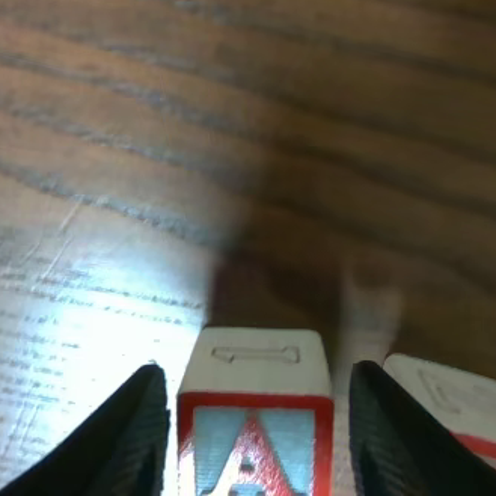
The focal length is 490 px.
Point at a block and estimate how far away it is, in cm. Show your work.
Location: (254, 400)
Edges: (178, 411), (332, 411)
Span in pixels = 332 − 178 = 154 px
True span ≈ 2.7 cm
Depth = focal length × true span ÷ span in pixels = 490 × 2.7 ÷ 154 = 8.6 cm
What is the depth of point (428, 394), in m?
0.101
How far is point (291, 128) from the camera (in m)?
0.110
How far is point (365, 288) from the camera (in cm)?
11.6
